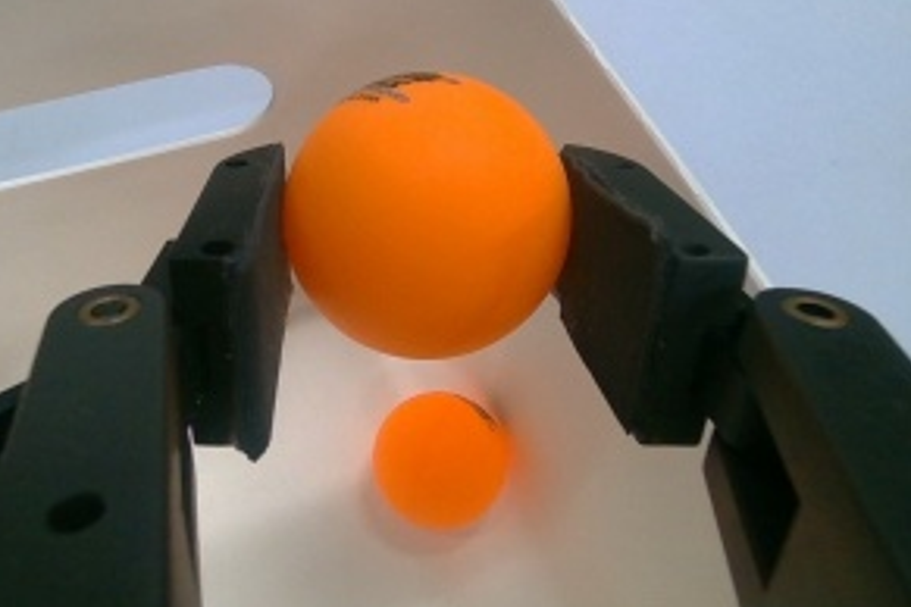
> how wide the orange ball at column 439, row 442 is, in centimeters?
4 cm
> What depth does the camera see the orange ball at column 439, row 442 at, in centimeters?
20 cm
